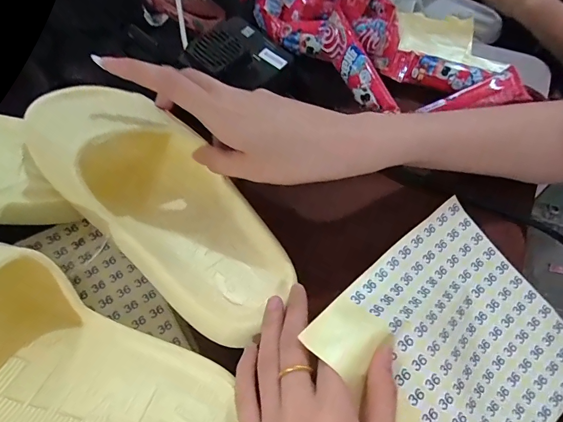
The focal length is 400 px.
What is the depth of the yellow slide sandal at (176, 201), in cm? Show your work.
Edge pixels: (34, 100), (259, 329)
Physical size ≈ 22.2 cm
Apparent size = √((259 − 34)² + (329 − 100)²) = 321 px
Distance = focal length × physical size / apparent size = 400 × 22.2 / 321 = 27.7 cm
